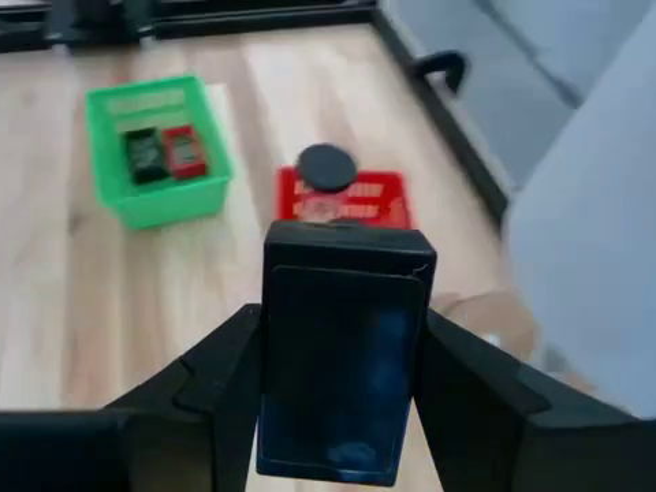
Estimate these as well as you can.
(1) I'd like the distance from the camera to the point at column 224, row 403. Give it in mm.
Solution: 65 mm
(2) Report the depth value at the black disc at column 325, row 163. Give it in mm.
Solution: 337 mm
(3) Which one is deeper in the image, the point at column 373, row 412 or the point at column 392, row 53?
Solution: the point at column 392, row 53
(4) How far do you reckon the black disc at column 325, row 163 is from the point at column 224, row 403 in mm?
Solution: 286 mm
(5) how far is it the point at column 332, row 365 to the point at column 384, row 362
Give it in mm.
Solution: 11 mm
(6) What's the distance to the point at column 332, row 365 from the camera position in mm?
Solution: 94 mm
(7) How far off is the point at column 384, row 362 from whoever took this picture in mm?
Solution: 94 mm
